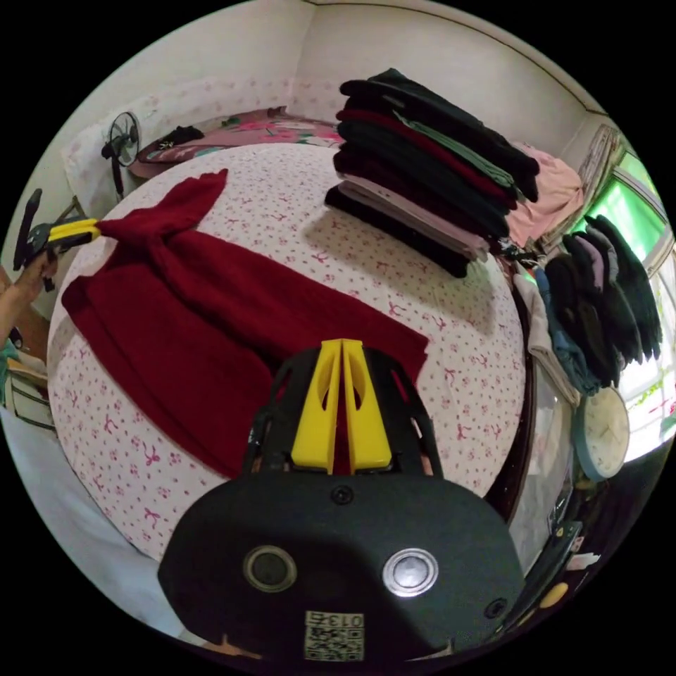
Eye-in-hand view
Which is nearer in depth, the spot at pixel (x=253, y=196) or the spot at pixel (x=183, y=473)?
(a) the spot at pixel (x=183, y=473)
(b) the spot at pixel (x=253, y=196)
a
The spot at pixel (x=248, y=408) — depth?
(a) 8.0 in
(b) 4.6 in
a
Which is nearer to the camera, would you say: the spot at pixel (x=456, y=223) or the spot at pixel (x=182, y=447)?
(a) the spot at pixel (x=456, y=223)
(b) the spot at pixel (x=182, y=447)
b
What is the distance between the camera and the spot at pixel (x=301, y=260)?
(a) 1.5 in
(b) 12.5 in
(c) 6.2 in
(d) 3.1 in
b
